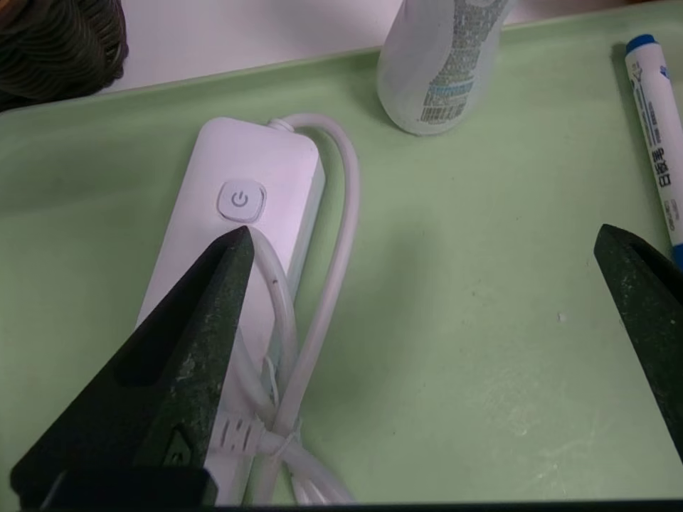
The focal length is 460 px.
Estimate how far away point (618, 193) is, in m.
0.222
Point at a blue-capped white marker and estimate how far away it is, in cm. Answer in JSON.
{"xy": [665, 156], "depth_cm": 21.3}
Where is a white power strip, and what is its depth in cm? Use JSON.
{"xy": [249, 163], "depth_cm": 17.8}
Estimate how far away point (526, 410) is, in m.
0.199
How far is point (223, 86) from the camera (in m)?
0.211
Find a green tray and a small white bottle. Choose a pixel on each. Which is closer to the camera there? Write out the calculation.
Green tray: pixel (477, 370), depth: about 20.1 cm
Small white bottle: pixel (441, 65), depth: about 16.3 cm
Depths: 16.3 < 20.1
Closer: small white bottle
